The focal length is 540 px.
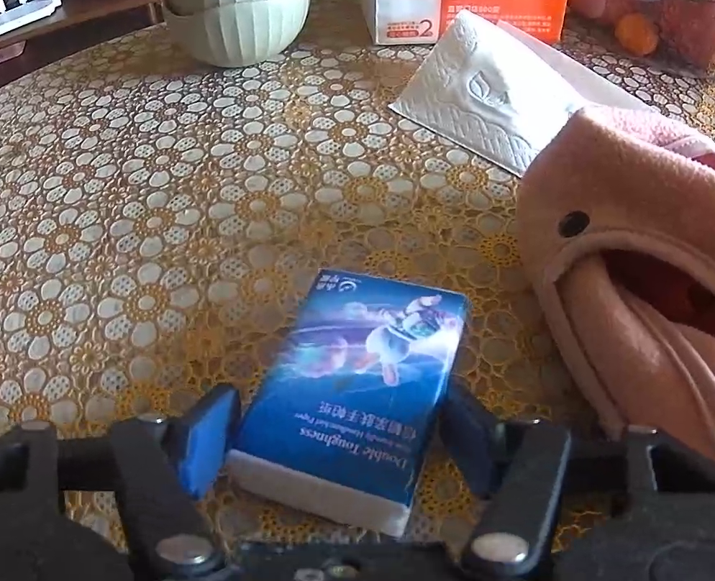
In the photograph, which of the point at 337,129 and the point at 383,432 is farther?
the point at 337,129

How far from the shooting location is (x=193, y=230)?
0.221m

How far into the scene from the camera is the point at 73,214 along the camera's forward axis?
230mm

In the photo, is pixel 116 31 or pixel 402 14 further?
pixel 116 31

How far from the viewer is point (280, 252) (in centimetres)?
21.3

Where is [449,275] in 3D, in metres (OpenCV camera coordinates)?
(0.035, -0.006, 0.204)

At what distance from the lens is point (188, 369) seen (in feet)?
0.593

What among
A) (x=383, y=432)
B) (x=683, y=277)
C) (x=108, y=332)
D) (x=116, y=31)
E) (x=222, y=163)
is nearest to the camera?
(x=383, y=432)

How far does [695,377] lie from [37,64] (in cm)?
161.7

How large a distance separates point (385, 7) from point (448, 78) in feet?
0.219

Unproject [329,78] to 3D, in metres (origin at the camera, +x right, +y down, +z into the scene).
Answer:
(-0.016, -0.122, 0.291)

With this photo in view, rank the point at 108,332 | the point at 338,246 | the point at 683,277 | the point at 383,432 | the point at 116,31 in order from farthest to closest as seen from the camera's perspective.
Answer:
the point at 116,31
the point at 338,246
the point at 108,332
the point at 683,277
the point at 383,432

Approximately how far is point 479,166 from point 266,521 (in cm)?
17.9

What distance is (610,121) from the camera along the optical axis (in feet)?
0.535

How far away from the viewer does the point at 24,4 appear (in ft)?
3.797

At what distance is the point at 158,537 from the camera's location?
0.198ft

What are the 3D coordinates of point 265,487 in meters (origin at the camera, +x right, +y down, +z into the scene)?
(-0.024, 0.053, 0.135)

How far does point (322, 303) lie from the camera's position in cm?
16.0

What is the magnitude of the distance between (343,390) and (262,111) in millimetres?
187

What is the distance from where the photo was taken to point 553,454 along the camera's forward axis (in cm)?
8.4

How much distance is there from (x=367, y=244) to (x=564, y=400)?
97 millimetres

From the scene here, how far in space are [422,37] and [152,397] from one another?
0.256 metres

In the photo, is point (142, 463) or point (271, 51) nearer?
point (142, 463)
